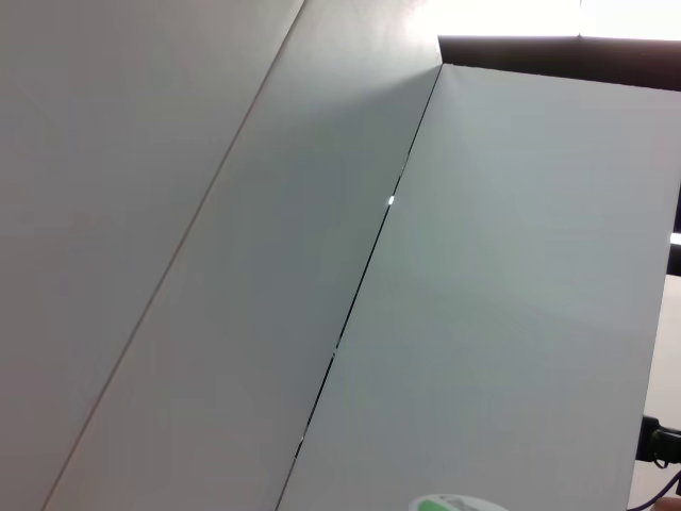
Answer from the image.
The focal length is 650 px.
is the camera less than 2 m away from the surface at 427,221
yes

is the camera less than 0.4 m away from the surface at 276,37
no

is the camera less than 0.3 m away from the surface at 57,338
no

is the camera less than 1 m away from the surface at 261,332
yes

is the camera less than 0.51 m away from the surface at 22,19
yes

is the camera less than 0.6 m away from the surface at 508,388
no

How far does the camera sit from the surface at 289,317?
~0.778 m

